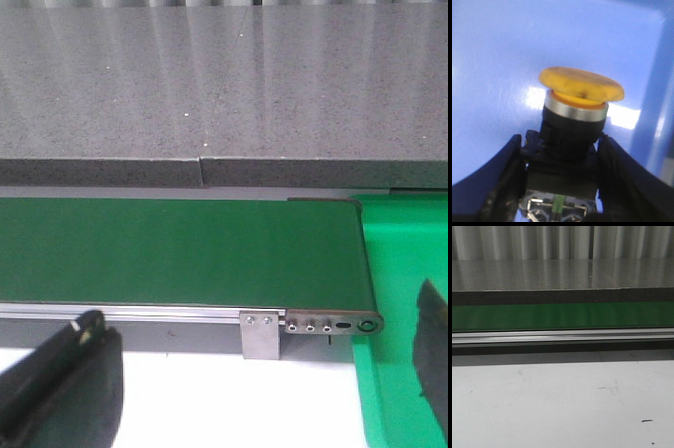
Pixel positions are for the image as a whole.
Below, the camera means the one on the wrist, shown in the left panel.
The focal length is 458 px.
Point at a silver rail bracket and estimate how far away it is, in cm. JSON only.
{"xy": [261, 334], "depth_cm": 40.2}
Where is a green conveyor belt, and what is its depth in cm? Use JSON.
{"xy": [145, 252], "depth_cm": 44.5}
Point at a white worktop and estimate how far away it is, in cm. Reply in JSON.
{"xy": [200, 401], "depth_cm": 39.9}
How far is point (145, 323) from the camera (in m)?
0.406
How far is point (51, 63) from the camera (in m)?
0.773
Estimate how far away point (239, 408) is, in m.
0.393
